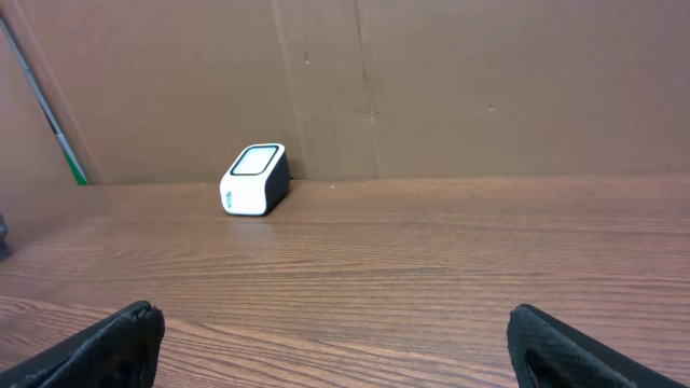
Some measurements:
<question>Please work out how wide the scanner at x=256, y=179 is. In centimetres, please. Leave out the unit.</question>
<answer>12.1</answer>
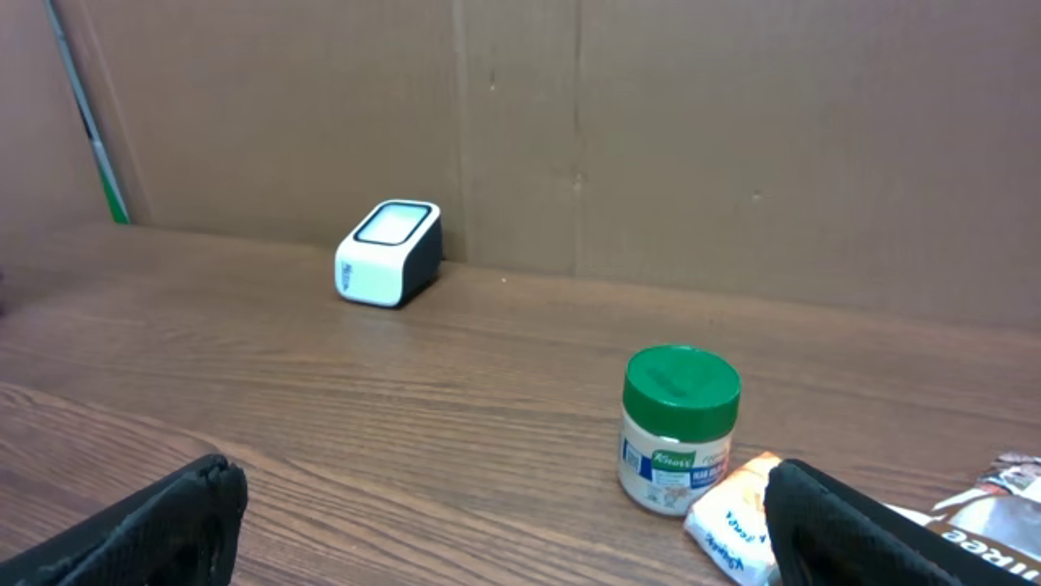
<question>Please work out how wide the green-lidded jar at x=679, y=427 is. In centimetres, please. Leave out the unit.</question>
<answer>5.9</answer>
